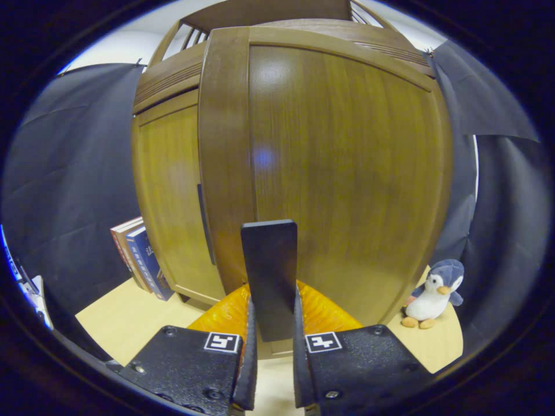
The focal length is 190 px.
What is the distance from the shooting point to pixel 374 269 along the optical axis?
0.547 feet

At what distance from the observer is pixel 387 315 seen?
179 mm

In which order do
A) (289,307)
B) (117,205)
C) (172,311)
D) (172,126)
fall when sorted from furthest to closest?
(117,205), (172,311), (172,126), (289,307)

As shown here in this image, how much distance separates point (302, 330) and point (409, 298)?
300mm

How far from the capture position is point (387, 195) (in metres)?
0.140

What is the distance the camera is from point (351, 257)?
173mm

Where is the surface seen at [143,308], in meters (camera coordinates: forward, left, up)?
(0.278, 0.307, -0.259)

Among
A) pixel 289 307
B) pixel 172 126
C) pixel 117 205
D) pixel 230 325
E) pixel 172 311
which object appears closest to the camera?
pixel 230 325

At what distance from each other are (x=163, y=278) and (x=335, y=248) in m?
0.369

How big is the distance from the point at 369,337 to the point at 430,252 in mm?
143

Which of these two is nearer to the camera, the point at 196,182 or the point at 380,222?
the point at 380,222

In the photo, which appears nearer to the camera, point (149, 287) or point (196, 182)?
point (196, 182)

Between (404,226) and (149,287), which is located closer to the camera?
(404,226)

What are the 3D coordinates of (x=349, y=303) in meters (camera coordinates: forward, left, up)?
(0.191, -0.091, -0.135)

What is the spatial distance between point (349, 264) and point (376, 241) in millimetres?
42

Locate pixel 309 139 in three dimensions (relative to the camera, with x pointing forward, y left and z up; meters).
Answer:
(0.153, -0.028, 0.069)

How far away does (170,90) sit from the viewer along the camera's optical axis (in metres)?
0.161

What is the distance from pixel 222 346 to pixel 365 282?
0.176 metres

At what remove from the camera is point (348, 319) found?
0.261ft

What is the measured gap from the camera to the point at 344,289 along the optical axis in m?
0.187

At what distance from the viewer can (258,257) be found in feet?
0.325

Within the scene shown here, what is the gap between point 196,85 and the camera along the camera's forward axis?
0.504 ft

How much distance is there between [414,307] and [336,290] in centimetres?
19.7
